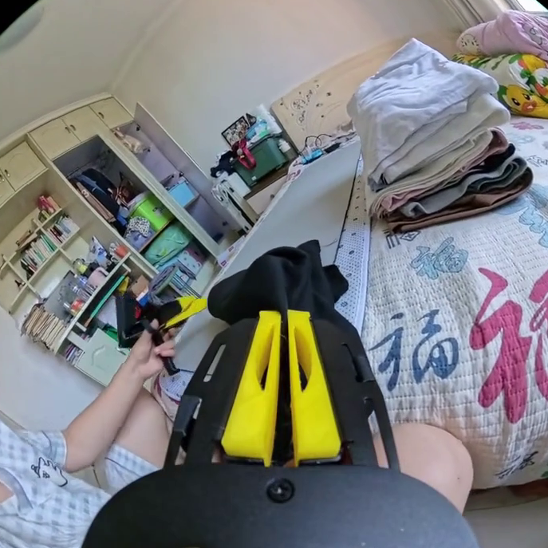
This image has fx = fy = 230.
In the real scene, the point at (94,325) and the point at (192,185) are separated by 269 cm, point to point.
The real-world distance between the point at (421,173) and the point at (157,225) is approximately 337 cm.
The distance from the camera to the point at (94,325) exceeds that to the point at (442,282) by 195 cm.
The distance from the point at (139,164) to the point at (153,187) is 47 cm.
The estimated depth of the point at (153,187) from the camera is 293 cm.
